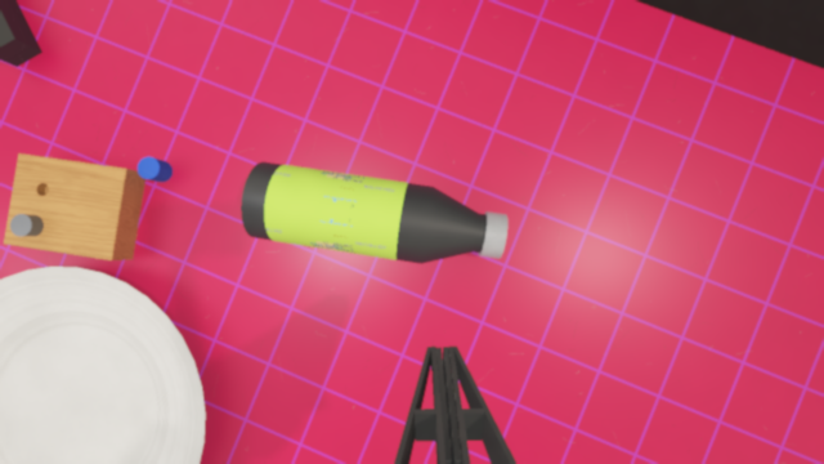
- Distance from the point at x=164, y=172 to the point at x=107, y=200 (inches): 1.6 inches
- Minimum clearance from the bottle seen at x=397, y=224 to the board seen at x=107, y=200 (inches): 4.1 inches
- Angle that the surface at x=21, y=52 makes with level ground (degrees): 90 degrees
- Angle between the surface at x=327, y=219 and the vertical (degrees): 74 degrees
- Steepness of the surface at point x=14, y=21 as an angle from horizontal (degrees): 89 degrees
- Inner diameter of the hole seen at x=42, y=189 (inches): 0.4 inches
